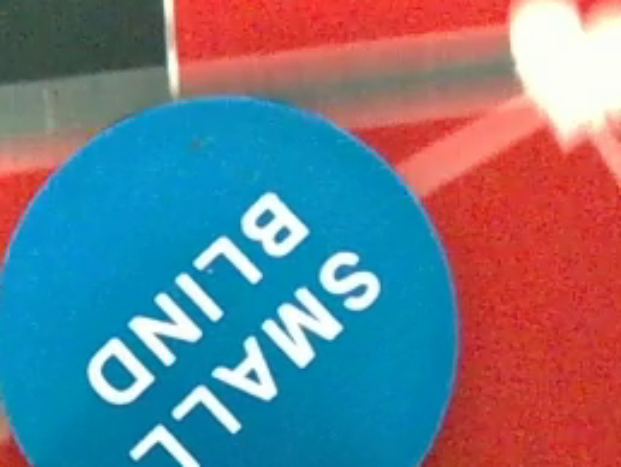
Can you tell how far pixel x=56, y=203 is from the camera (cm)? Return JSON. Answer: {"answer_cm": 9.3}
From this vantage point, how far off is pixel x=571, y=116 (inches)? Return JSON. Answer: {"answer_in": 4.3}
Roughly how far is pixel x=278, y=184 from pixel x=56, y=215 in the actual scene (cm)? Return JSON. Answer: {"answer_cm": 2.3}
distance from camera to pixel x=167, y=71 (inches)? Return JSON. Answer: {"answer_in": 4.0}
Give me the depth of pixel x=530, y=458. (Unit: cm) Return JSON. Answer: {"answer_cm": 10.3}
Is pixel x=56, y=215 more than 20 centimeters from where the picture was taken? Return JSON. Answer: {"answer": false}
